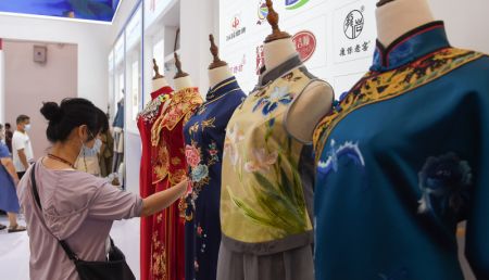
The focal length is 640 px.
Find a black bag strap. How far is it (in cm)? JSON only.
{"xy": [42, 221], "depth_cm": 313.1}
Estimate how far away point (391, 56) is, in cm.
213.5
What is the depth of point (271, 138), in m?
2.541
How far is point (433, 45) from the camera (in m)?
2.079
